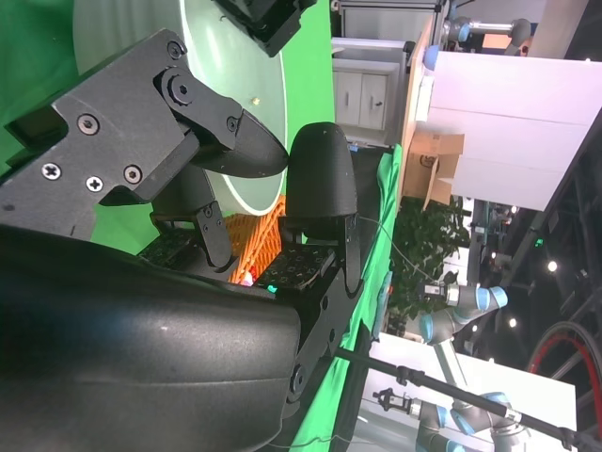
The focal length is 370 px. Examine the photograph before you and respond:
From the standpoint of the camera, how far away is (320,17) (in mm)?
617

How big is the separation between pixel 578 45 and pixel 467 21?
9.569 feet

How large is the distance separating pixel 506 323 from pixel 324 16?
20.993 feet

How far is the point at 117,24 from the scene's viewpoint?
0.579ft

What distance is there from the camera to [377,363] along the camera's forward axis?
85.8cm

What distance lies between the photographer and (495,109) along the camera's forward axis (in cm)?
222.2

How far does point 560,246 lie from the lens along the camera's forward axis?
5.054 metres

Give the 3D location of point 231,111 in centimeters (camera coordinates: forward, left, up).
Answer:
(10.9, 2.2, 3.4)

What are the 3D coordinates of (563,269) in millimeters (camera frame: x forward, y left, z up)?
(4881, -3479, -608)

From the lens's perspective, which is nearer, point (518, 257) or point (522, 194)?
point (522, 194)

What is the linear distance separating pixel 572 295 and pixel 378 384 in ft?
14.568

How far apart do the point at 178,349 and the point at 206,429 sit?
0.75 inches

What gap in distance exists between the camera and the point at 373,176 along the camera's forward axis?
1.271 metres

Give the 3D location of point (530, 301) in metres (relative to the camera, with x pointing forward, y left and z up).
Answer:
(5.817, -3.596, -1.239)

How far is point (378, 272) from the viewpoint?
146.4 centimetres

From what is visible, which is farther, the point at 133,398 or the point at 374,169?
the point at 374,169

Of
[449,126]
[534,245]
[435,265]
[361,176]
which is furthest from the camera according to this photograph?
[534,245]

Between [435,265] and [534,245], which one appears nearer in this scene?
[435,265]

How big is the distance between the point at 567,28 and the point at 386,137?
352.2 centimetres

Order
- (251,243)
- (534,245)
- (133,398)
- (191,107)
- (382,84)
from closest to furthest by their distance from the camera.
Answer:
(133,398)
(191,107)
(251,243)
(382,84)
(534,245)

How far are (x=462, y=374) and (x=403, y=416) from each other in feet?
1.113

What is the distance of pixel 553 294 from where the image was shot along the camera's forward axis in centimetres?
518.8

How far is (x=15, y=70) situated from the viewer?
8.05 inches
